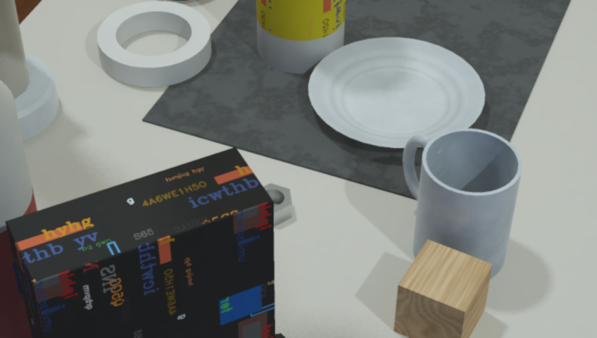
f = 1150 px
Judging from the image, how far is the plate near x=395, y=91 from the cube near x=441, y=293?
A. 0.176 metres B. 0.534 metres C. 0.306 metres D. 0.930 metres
C.
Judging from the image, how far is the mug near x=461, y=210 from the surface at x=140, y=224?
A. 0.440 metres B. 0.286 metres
B.
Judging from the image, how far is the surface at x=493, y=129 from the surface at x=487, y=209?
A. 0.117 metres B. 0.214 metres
B.
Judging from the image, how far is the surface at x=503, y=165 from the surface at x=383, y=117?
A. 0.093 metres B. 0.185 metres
B.
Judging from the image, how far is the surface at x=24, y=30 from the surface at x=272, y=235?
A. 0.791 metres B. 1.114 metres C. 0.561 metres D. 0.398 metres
C.
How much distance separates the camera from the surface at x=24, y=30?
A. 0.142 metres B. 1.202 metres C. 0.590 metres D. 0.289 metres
B.
